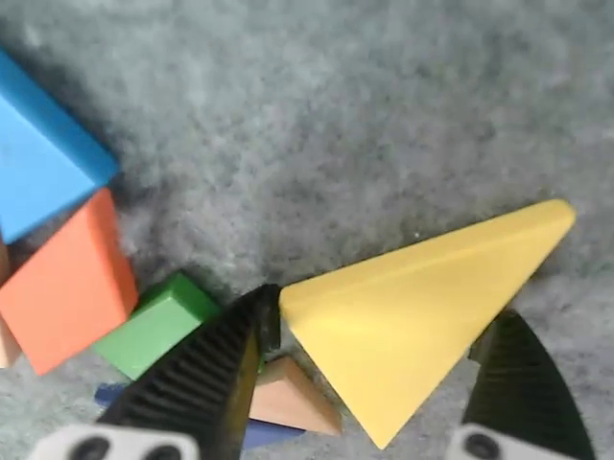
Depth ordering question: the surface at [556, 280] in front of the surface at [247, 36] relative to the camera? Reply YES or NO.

NO

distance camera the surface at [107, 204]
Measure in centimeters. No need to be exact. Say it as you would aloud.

nine centimetres

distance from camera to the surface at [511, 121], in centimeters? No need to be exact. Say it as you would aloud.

eight centimetres

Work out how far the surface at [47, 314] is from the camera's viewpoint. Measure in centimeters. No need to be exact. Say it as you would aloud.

eleven centimetres

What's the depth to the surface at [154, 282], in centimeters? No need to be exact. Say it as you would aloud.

twelve centimetres

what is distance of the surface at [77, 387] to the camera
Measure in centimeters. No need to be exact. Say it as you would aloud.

fifteen centimetres

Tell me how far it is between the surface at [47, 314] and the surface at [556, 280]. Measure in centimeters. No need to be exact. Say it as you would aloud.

thirteen centimetres

